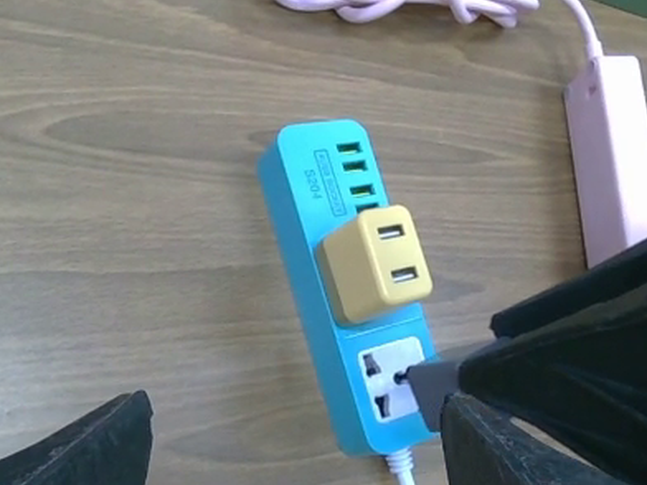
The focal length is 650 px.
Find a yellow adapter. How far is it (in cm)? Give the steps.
Pixel: (373, 264)
Opposite edges: (356, 217), (387, 310)
Size in the image = √((387 − 356)² + (310 − 217)²) = 98 px
Real size ≈ 3.8 cm
Distance from the camera = focal length × real size ÷ size in the image = 650 × 3.8 ÷ 98 = 25.2 cm
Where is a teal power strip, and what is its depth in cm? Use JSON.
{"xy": [319, 174], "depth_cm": 30.0}
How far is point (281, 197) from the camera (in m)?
0.30
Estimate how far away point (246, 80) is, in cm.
32.9
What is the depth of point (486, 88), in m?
0.39
